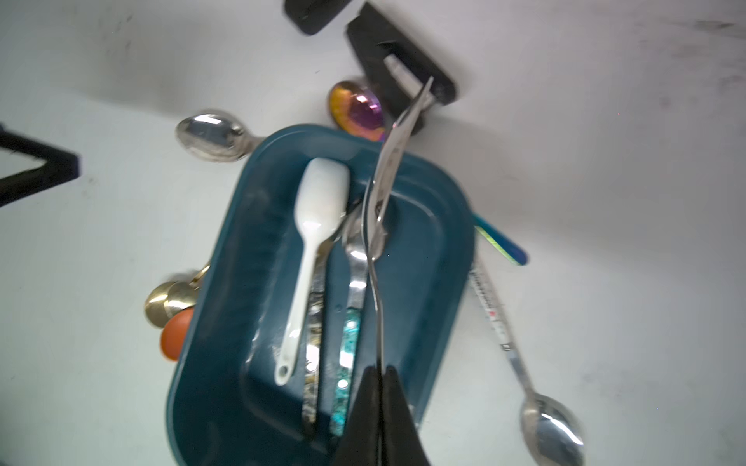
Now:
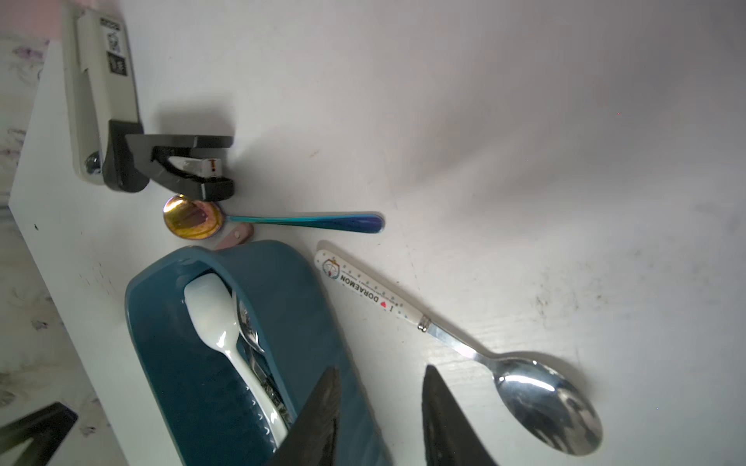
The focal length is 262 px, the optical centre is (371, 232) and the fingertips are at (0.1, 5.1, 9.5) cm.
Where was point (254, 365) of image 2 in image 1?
[316, 271]
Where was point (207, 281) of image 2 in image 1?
[341, 174]
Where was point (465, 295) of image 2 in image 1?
[542, 345]
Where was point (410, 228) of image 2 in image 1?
[535, 278]
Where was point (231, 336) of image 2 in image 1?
[322, 233]
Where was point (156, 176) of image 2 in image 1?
[367, 57]
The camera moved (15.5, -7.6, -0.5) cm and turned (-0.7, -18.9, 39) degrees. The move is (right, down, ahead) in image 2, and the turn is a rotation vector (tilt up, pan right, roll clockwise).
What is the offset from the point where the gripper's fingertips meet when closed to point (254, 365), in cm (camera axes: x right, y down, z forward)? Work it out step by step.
Match in image 1: (316, 271)
Lens distortion: small
Without the rotation = (316, 271) rotated by (0.7, 18.9, -39) degrees = (433, 265)
Parallax in x = 433 - 254 = 179 px
Pixels from centre = 433 - 371 = 62 px
Depth = (focal length * move right - pixels from centre * move ahead) / parallax = (262 * 15.5 - 62 * (-0.5)) / 179 = (4061 - (-31)) / 179 = 4092 / 179 = 22.9 cm
Right of the camera ~ -10.2 cm
Down from the camera ~ 10.8 cm
Offset = (right, down, depth) - fingertips = (-10.2, 10.8, 22.9) - (0.1, 5.1, 9.5) = (-10.3, 5.7, 13.4) cm
If I closed now, would that point be between the fingertips? no
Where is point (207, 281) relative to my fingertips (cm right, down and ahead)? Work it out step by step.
Match in image 1: (341, 174)
Lens distortion: small
Without the rotation = (341, 174) rotated by (0.7, 18.9, -39) degrees = (391, 175)
Parallax in x = 391 - 207 = 184 px
Pixels from centre = 391 - 371 = 20 px
Depth = (focal length * move right - pixels from centre * move ahead) / parallax = (262 * 15.5 - 20 * (-0.5)) / 184 = (4061 - (-10)) / 184 = 4071 / 184 = 22.1 cm
Right of the camera ~ -13.9 cm
Down from the camera ~ 3.9 cm
Offset = (right, down, depth) - fingertips = (-13.9, 3.9, 22.1) - (0.1, 5.1, 9.5) = (-14.0, -1.2, 12.6) cm
If I closed now, would that point be between the fingertips? no
